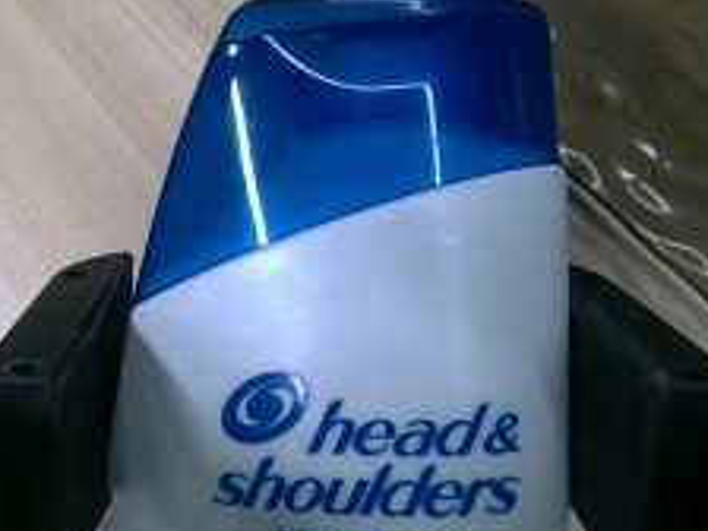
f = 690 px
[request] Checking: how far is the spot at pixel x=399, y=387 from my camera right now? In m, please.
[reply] 0.077 meters
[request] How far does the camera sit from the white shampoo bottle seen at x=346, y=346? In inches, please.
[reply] 3.0 inches
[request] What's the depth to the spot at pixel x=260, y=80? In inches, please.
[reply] 3.0 inches
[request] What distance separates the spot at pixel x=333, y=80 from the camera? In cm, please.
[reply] 7.6 centimeters
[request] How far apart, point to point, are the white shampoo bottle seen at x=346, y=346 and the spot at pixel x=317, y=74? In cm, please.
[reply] 3.0 centimeters
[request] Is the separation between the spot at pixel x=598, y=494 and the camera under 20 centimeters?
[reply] Yes
